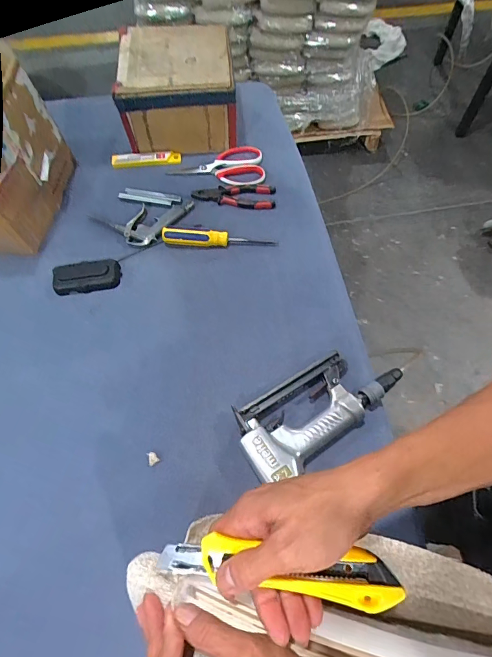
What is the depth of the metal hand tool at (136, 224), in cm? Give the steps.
Edge pixels: (94, 222), (191, 201)
Physical size parallel to the image plane ≈ 17.9 cm
Apparent size = √((191 − 94)² + (222 − 201)²) = 99 px
Focal length ≈ 380 px
Distance from the camera = focal length × physical size ÷ apparent size = 380 × 17.9 ÷ 99 = 68.7 cm
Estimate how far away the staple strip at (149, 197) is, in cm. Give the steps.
Edge pixels: (118, 193), (182, 202)
Physical size parallel to the image plane ≈ 12.0 cm
Apparent size = √((182 − 118)² + (202 − 193)²) = 65 px
Distance from the camera = focal length × physical size ÷ apparent size = 380 × 12.0 ÷ 65 = 70.2 cm
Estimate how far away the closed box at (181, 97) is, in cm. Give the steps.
Edge pixels: (181, 25), (181, 154)
Physical size parallel to the image plane ≈ 25.5 cm
Apparent size = 154 − 25 = 129 px
Distance from the camera = focal length × physical size ÷ apparent size = 380 × 25.5 ÷ 129 = 75.1 cm
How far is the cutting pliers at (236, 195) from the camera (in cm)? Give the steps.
Edge pixels: (191, 194), (275, 194)
Physical size parallel to the image plane ≈ 15.7 cm
Apparent size = 275 − 191 = 84 px
Distance from the camera = focal length × physical size ÷ apparent size = 380 × 15.7 ÷ 84 = 71.0 cm
